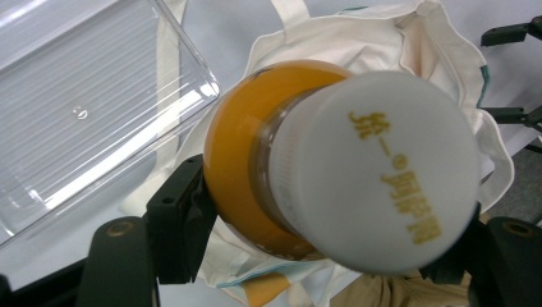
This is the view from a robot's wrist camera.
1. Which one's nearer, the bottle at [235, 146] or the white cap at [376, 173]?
The white cap
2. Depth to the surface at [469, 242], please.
7.3 cm
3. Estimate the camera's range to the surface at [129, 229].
6.6 cm
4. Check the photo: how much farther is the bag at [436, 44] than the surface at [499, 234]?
20.1 cm
